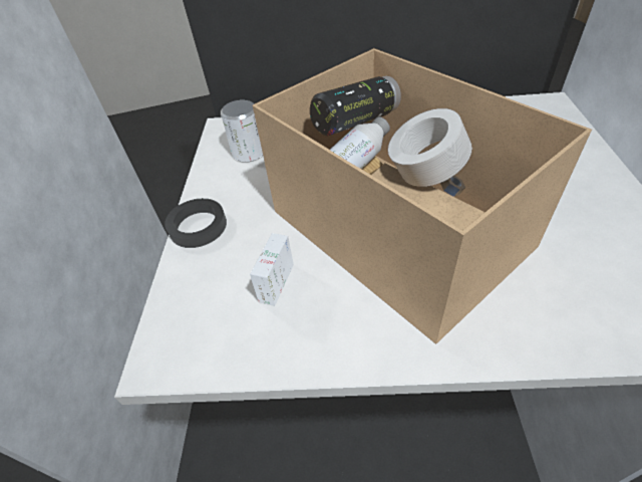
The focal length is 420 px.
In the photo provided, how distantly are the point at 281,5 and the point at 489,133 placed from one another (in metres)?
0.60

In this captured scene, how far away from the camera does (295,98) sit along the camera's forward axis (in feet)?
2.19

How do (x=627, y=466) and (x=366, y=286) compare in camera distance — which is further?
(x=627, y=466)

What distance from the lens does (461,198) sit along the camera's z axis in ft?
2.46

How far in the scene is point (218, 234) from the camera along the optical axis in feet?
2.45

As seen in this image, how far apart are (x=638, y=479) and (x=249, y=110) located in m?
1.51

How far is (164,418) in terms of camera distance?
1.26 meters

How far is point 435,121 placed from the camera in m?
0.62

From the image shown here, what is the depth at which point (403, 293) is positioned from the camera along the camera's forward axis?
57.0 centimetres

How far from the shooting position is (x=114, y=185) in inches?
41.89

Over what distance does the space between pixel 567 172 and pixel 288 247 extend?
1.325ft

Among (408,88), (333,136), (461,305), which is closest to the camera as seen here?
(461,305)

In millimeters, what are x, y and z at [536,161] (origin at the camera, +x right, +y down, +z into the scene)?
(310, -115, 597)

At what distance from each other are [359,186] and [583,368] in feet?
1.23

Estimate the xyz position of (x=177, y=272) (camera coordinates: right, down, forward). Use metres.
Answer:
(-0.243, 0.053, 0.702)

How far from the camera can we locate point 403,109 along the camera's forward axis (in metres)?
0.75

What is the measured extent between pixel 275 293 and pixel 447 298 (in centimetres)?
25.9

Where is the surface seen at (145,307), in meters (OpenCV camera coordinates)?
(-0.277, 0.106, 0.657)

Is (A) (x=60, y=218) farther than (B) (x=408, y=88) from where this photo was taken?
Yes

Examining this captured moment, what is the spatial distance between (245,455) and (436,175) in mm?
1182

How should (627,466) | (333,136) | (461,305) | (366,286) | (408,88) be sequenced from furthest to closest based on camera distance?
(627,466) → (333,136) → (408,88) → (366,286) → (461,305)

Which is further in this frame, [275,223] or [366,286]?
[275,223]

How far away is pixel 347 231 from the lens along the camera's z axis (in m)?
0.60
